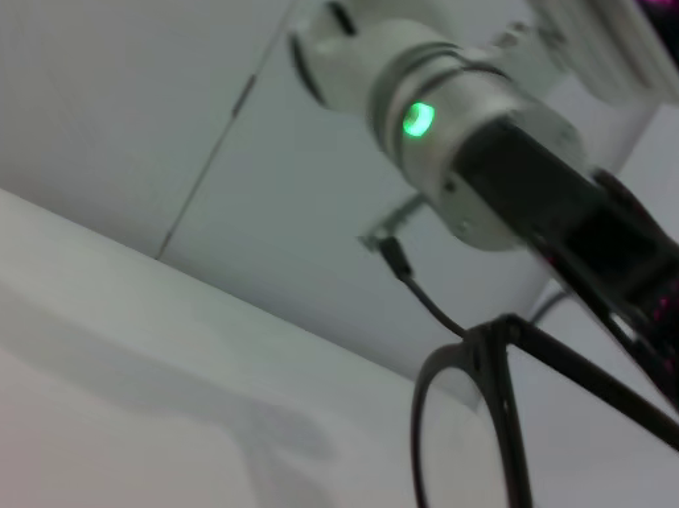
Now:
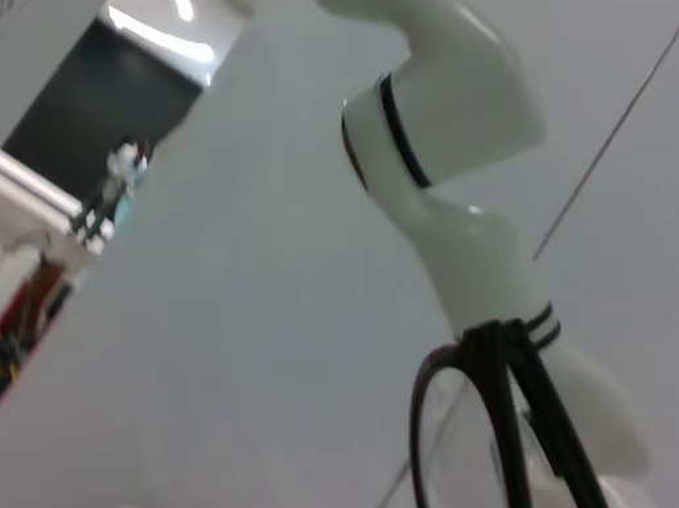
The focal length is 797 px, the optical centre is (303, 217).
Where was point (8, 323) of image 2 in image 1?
out of view
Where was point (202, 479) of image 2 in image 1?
[20, 137]
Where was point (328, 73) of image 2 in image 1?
out of view
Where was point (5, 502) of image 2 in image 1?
out of view
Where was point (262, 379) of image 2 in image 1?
[71, 26]
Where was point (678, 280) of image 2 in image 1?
out of view
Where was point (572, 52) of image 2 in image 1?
out of view
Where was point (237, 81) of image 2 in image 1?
out of view
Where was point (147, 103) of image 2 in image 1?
out of view
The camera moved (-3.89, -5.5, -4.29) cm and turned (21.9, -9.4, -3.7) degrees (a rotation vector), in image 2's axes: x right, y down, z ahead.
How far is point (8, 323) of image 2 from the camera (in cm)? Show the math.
In image 1: out of view, so can't triangulate
Depth by eye ≈ 204.3 cm
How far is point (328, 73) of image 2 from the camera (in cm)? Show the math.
In image 1: out of view, so can't triangulate
Depth by eye ≈ 79.8 cm
